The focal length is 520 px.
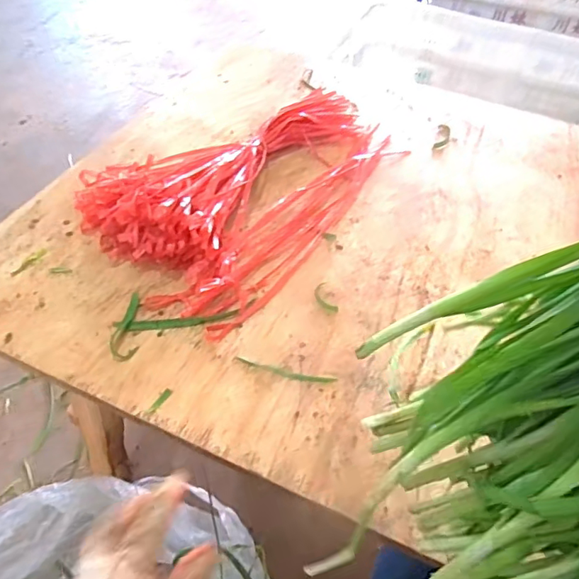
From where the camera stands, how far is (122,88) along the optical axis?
5.585ft

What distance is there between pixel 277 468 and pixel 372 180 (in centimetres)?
34.5

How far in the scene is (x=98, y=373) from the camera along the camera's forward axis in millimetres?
385

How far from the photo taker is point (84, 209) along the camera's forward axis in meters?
0.47

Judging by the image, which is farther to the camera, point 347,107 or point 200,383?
point 347,107

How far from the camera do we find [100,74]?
174.6 cm

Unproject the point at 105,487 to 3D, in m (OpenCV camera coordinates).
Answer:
(-0.220, 0.236, 0.614)

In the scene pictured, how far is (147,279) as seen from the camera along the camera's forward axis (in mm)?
450

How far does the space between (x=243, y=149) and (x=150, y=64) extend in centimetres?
148.9

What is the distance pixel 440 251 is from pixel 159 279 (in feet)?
0.88

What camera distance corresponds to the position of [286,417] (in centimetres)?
37.8

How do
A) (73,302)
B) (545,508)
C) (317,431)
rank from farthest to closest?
(73,302) → (317,431) → (545,508)

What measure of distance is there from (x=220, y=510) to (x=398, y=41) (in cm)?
103.2

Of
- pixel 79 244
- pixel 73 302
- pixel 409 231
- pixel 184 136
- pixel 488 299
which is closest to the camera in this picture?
pixel 488 299

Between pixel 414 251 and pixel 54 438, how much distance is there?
2.233 ft

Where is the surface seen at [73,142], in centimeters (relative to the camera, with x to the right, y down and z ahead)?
(-61.6, -41.9, 146.2)

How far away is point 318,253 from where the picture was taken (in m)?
0.49

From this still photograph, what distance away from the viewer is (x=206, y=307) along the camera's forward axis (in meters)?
0.43

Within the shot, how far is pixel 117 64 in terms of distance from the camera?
70.53 inches

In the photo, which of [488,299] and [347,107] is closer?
[488,299]

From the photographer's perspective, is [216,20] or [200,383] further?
[216,20]

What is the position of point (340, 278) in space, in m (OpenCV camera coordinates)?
(0.046, -0.010, 0.475)

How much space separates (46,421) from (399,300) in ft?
2.32
